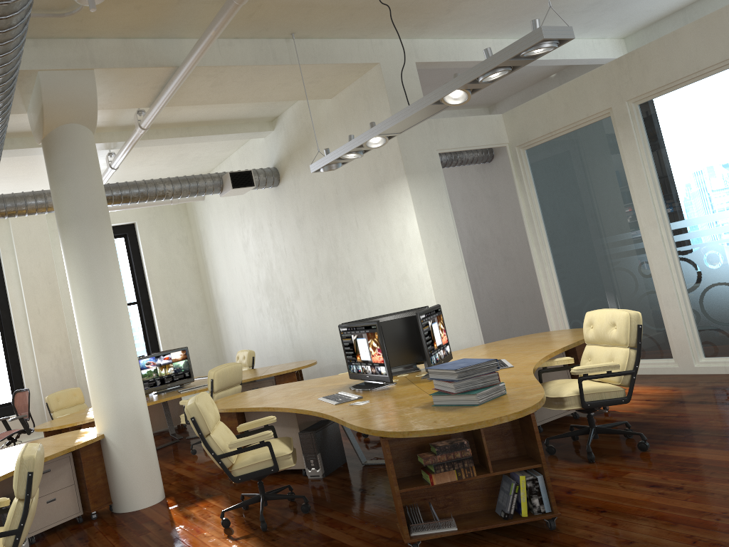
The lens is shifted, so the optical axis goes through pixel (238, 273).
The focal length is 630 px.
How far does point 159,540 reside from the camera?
4.85 metres

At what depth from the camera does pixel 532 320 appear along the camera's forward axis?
38.5 ft

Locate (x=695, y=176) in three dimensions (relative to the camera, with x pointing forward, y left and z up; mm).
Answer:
(6307, -4570, 964)

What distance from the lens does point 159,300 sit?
13128mm

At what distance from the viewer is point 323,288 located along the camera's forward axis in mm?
9311

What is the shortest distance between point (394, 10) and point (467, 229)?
6966 millimetres

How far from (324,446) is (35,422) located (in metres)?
7.70

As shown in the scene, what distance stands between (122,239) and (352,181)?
47.3 feet

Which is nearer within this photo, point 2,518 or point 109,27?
point 2,518

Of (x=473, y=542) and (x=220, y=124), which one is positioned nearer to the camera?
(x=473, y=542)

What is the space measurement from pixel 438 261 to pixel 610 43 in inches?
195

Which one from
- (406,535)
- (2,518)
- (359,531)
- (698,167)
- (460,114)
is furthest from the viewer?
(460,114)

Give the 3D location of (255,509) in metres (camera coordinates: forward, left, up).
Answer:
(5.10, -0.14, -1.91)

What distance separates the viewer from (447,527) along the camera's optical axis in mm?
3651

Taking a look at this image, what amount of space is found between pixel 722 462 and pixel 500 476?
1.52 metres

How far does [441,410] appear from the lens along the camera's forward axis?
3812mm

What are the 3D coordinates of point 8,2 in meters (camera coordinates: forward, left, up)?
(3.19, 1.16, 1.37)

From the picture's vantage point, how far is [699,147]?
6234 millimetres

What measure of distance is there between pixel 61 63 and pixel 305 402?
379 centimetres

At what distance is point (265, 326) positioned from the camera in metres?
11.2

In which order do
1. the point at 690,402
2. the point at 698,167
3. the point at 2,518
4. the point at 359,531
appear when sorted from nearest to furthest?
the point at 359,531
the point at 2,518
the point at 690,402
the point at 698,167

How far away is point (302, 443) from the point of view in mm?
5707

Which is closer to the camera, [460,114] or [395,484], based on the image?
[395,484]
